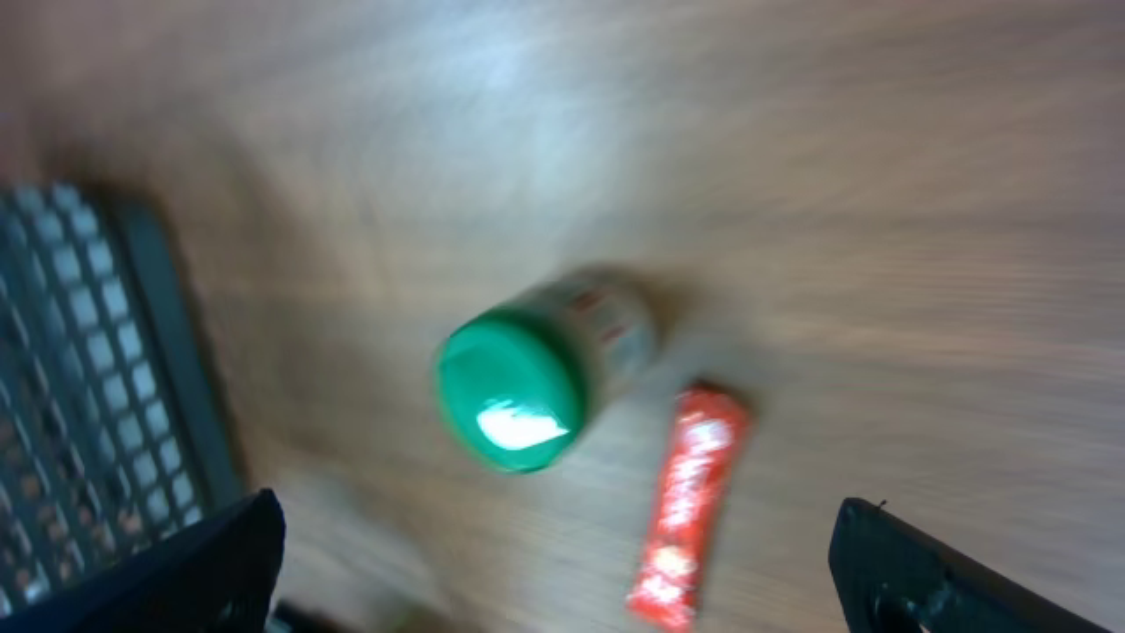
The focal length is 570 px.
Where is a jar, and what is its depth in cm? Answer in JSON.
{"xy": [552, 352], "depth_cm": 21.6}
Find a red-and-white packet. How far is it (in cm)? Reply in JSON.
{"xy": [712, 419], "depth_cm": 26.4}
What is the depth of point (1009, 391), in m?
0.211
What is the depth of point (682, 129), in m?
0.241
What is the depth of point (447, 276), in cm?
33.4
